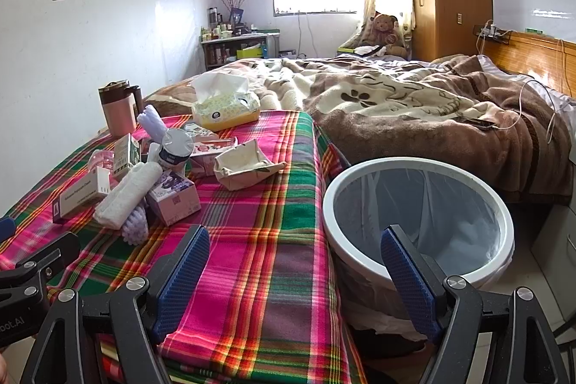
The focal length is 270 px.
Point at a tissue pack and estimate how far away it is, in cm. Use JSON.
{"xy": [225, 103], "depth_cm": 53.2}
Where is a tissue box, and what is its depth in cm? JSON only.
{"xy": [173, 198], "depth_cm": 27.4}
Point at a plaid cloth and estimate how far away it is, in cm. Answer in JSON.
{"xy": [261, 341], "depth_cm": 15.9}
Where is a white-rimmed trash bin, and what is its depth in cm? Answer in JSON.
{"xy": [450, 214], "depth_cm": 35.0}
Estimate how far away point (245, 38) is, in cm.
239.5
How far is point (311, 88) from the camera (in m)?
1.000
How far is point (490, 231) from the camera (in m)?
0.260
